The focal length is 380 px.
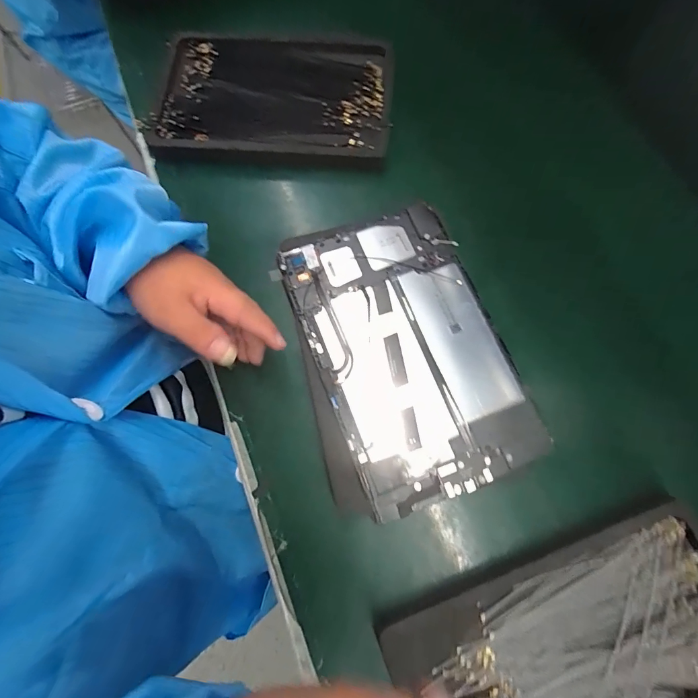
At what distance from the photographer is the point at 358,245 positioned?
348mm

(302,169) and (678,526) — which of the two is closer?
(678,526)

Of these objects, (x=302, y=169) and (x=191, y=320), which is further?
(x=302, y=169)

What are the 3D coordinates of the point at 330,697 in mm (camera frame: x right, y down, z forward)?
(-6, 112, 123)

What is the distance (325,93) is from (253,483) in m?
0.398

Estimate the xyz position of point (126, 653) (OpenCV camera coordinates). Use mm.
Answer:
(-129, 176, 222)

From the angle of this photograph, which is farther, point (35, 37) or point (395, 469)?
point (35, 37)

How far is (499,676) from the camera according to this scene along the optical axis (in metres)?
0.264

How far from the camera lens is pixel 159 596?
10.11 inches

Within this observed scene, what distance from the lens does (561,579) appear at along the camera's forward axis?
0.914 ft

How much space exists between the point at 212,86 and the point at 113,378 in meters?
0.342

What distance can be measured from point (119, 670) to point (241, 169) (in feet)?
1.365

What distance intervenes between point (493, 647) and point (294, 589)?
0.149 m

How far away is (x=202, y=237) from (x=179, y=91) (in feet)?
0.767

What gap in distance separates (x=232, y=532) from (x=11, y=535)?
19.4 cm

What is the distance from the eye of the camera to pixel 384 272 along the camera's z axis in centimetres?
33.8

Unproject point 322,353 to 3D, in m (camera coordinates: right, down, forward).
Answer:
(-0.022, 0.004, 0.322)

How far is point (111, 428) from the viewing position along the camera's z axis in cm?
23.6

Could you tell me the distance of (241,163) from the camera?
0.400m

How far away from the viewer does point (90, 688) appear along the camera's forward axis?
0.192 m

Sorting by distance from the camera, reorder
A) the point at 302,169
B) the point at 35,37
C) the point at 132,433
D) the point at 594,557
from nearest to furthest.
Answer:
1. the point at 132,433
2. the point at 594,557
3. the point at 302,169
4. the point at 35,37

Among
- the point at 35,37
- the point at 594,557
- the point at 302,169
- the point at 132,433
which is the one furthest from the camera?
the point at 35,37

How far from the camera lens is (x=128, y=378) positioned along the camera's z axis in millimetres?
267
